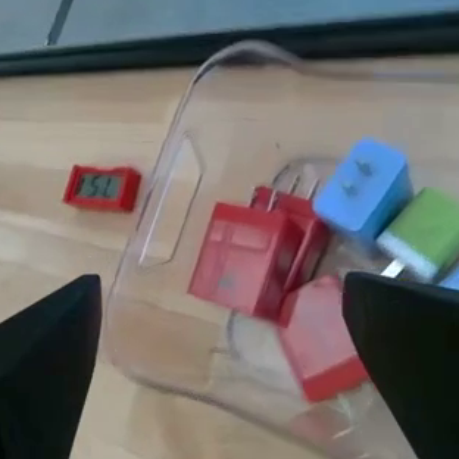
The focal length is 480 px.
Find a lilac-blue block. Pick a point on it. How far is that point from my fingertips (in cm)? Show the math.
Where the fingertips would meet: at (230, 295), depth ~ 10.9 cm
Lilac-blue block: at (364, 196), depth ~ 23.3 cm
Forward = object depth - fingertip depth = 23.3 - 10.9 = 12.4 cm
Right of the fingertips ~ 7.7 cm
Down from the fingertips ~ -2.7 cm
Straight-line distance = sqrt(forward**2 + right**2 + down**2) = sqrt(12.4**2 + 7.7**2 + (-2.7)**2) = 14.8 cm
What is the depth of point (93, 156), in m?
0.416
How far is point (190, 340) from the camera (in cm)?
31.6
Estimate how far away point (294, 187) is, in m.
0.314
